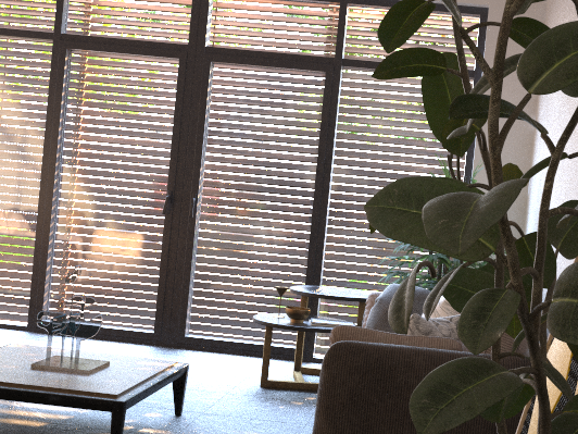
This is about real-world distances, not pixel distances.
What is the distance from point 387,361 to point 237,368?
3180mm

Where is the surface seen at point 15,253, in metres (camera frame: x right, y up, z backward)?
(-2.22, -0.30, -8.12)

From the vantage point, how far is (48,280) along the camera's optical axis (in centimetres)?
806

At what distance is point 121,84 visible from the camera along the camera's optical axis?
314 inches

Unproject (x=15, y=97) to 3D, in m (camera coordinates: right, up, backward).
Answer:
(-2.21, 0.97, -8.12)

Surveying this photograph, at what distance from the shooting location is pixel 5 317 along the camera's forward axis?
813 centimetres

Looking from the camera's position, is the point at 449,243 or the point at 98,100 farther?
the point at 98,100

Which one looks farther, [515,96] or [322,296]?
[515,96]

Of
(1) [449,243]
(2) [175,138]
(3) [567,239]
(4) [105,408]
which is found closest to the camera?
(1) [449,243]

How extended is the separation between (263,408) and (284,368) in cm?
145

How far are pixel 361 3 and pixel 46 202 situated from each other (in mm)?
2991

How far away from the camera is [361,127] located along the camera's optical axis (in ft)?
25.1

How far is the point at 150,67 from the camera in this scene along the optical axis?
7.94 metres

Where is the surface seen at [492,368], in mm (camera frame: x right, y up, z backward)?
(242, -180, -1127)

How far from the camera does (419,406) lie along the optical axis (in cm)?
108

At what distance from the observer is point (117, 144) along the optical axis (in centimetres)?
798

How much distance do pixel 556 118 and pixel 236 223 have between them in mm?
2998

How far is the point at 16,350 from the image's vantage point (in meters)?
5.40

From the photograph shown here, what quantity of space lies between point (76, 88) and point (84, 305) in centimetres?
342

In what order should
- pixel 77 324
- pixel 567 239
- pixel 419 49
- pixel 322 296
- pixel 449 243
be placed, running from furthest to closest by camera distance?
pixel 322 296, pixel 77 324, pixel 567 239, pixel 419 49, pixel 449 243

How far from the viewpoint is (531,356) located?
1.16 metres

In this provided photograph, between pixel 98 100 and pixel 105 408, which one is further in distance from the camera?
pixel 98 100

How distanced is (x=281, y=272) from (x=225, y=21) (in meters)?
2.07
